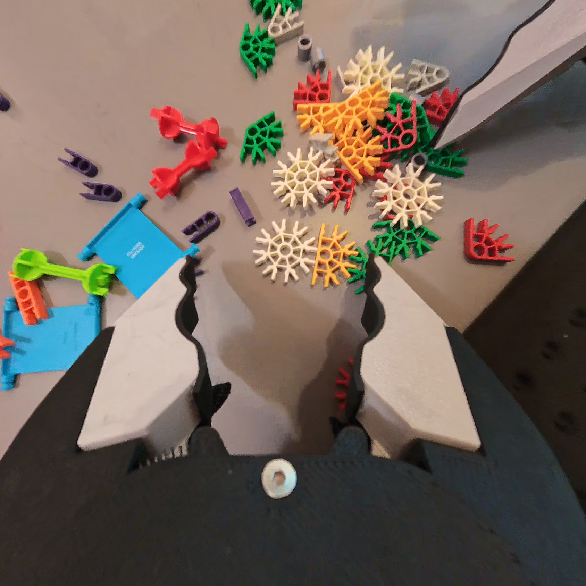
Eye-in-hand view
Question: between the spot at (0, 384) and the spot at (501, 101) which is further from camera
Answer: the spot at (0, 384)

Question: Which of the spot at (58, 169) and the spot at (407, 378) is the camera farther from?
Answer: the spot at (58, 169)

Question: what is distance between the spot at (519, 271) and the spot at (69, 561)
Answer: around 21.2 centimeters

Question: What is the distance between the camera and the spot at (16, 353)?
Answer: around 16.4 centimeters

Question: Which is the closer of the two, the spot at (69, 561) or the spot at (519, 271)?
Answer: the spot at (69, 561)

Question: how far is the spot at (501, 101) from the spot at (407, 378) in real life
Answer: around 13.7 centimeters

